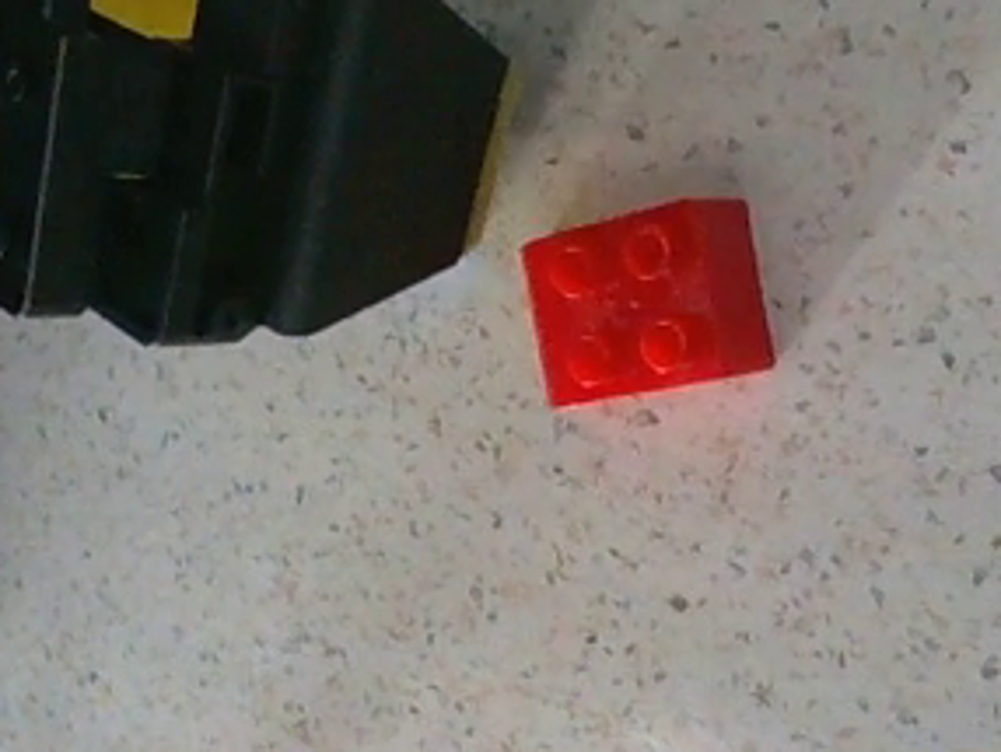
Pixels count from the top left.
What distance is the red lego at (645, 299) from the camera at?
Around 0.24 m.
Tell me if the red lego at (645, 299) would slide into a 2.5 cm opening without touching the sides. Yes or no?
No.
